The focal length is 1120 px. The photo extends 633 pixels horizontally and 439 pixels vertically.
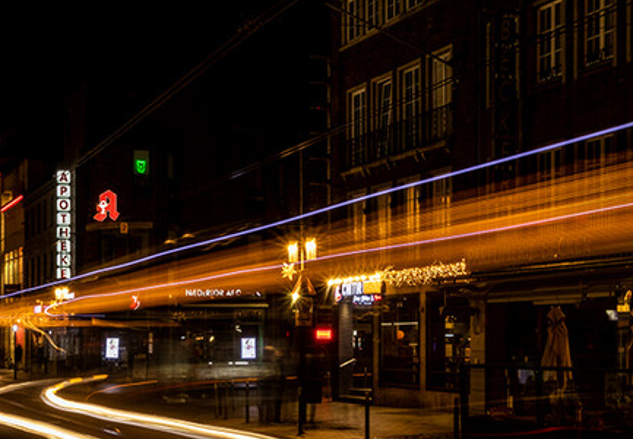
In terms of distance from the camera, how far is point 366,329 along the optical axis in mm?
38804

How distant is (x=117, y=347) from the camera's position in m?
62.6

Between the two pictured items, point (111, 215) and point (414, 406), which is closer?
point (414, 406)

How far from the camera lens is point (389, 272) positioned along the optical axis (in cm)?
3398

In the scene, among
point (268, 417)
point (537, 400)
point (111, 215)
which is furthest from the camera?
point (111, 215)

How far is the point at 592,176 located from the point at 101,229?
136 feet

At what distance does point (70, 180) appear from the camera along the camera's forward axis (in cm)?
7188

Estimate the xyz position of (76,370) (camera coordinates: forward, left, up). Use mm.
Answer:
(64135, 14045, -8843)

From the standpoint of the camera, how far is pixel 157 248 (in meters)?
63.3

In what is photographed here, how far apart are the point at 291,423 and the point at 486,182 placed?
29.3ft

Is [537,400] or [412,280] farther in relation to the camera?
[412,280]

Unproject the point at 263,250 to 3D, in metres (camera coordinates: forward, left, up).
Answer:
(44.61, 2.11, -1.26)

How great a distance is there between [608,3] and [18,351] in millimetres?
55570

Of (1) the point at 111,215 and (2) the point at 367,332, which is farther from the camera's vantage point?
(1) the point at 111,215

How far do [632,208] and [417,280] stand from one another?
8462mm

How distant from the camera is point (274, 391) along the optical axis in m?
31.4

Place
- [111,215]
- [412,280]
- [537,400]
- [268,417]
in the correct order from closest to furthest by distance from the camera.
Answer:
[537,400] < [268,417] < [412,280] < [111,215]

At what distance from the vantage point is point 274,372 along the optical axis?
51157 millimetres

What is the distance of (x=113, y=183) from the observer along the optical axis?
6976cm

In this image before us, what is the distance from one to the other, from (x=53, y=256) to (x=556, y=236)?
167ft

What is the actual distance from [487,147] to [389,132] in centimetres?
550

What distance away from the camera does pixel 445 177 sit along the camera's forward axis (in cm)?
3290

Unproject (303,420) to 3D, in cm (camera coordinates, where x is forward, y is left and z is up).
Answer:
(2414, 28, -437)
